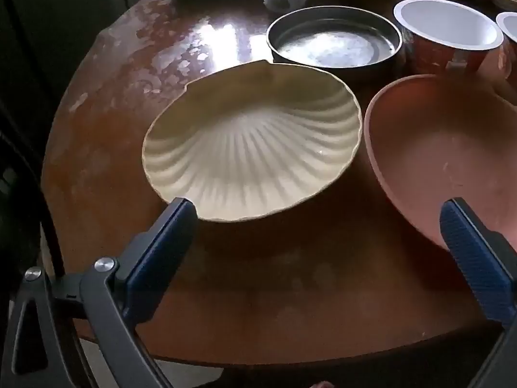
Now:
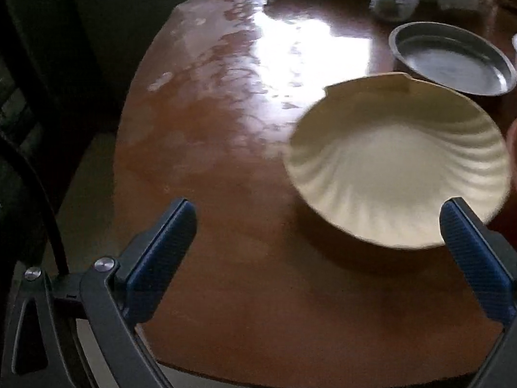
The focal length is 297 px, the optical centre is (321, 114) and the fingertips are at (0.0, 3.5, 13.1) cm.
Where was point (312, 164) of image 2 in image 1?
[169, 156]
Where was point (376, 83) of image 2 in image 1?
[238, 72]
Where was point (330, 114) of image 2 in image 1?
[191, 108]
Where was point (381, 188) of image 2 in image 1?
[235, 170]
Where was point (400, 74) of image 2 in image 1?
[263, 60]
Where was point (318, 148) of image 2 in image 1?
[180, 140]
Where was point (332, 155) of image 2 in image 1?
[192, 145]
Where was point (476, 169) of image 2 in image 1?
[330, 142]
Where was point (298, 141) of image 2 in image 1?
[157, 136]
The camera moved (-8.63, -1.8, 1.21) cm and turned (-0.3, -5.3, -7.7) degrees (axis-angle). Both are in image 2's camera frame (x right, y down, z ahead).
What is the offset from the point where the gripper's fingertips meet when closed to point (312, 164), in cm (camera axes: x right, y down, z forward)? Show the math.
Same point in image 1: (169, 156)
Lens distortion: too large to triangulate
Depth ≈ 18.9 cm
Right of the camera = (x - centre x) · depth / focal length = (312 - 321) · 18.9 / 297 = -0.6 cm
Down from the camera = (y - centre y) · depth / focal length = (164 - 114) · 18.9 / 297 = 3.2 cm
Offset = (right, down, depth) - fingertips = (-0.6, 3.2, 18.9) - (0.0, 3.5, 13.1) = (-0.6, -0.3, 5.8) cm
Between the fingers? no
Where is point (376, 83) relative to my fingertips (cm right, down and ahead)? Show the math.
Same point in image 1: (238, 72)
Lens distortion: small
Without the rotation = (238, 72) rotated by (0.3, 5.3, 7.7) degrees = (273, 63)
Parallax in x = 273 - 376 = -103 px
Pixels from centre = 273 - 321 = -48 px
Depth = (focal length · move right - pixels from centre · move ahead) / parallax = (297 · (-8.63) - (-48) · 1.21) / (-103) = (-2563.11 - (-58.08)) / (-103) = -2505.03 / (-103) = 24.3 cm
Right of the camera = (x - centre x) · depth / focal length = (376 - 321) · 24.3 / 297 = 4.5 cm
Down from the camera = (y - centre y) · depth / focal length = (83 - 114) · 24.3 / 297 = -2.5 cm
Offset = (right, down, depth) - fingertips = (4.5, -2.5, 24.3) - (0.0, 3.5, 13.1) = (4.5, -6.0, 11.2) cm
Between the fingers? no
